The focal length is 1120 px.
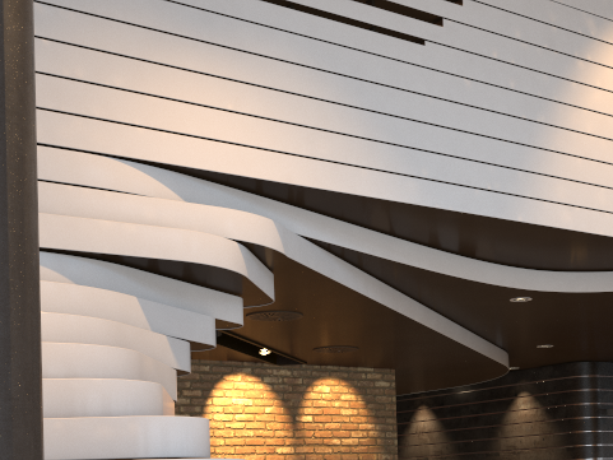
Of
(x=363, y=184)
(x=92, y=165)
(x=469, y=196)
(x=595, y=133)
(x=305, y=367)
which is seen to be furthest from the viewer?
(x=305, y=367)

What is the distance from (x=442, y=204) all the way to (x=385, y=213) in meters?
0.38

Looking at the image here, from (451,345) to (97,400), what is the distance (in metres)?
6.80

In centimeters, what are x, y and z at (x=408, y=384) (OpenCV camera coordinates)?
(136, 203, 1493)

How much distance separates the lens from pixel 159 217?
6175mm

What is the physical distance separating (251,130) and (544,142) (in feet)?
7.71

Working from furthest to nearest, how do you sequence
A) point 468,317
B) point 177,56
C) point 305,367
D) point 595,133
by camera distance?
point 305,367, point 468,317, point 595,133, point 177,56

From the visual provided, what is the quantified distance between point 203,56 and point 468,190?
1.96m

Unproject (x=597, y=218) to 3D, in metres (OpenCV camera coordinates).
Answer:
(2.08, -0.09, 8.08)

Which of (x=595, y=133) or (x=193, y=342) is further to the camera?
(x=595, y=133)

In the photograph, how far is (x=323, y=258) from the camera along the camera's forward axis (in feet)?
24.5

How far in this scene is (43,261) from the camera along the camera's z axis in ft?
18.8

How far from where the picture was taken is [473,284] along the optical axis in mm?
8909

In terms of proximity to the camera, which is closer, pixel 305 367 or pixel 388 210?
pixel 388 210

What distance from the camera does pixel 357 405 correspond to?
12709 mm

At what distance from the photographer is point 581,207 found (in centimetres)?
804

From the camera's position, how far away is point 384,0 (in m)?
7.39

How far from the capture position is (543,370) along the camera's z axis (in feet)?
48.5

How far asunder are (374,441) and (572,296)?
4.00m

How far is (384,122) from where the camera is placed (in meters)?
7.15

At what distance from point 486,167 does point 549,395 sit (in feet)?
25.5

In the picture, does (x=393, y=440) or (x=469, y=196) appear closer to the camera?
(x=469, y=196)

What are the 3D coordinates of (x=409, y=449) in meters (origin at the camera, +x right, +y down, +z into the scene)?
(1.57, 3.32, 16.95)
